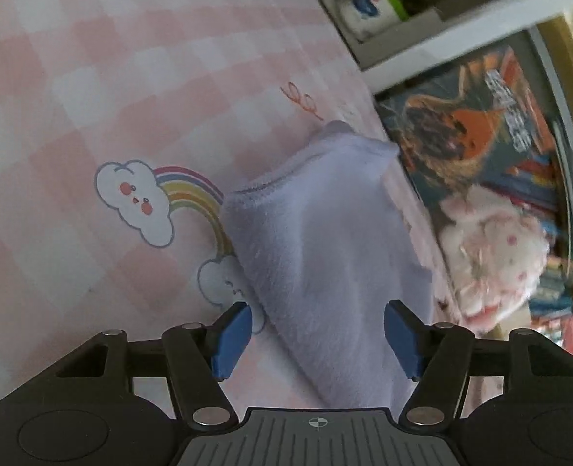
how much further is the point at x=110, y=74 than the point at x=459, y=388 from the cam
=> 7.7 cm
Relative to the camera, is the point at x=256, y=32 nearer than the point at x=67, y=110? Yes or no?
=> no
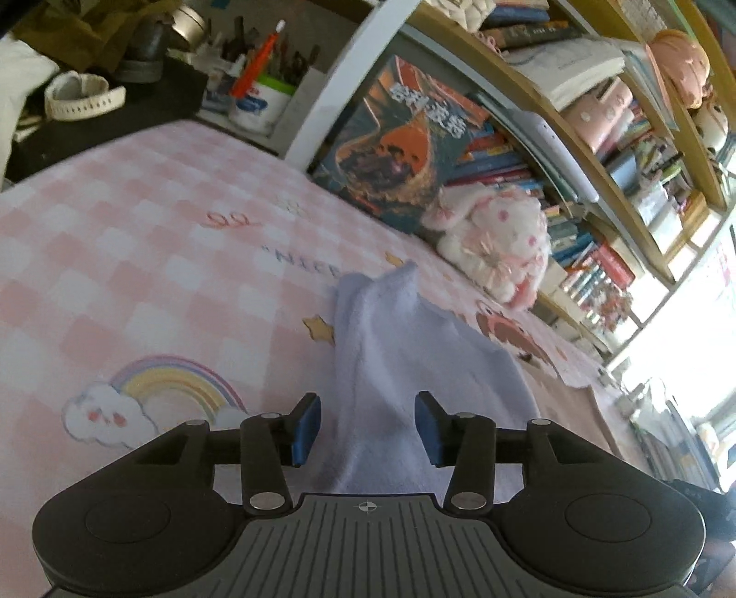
how much further is the point at x=508, y=256 than the point at x=352, y=405 from the cam
=> 32.8 cm
Relative to the camera, is the point at x=186, y=136 nearer than the point at x=121, y=225? Yes or no?
=> no
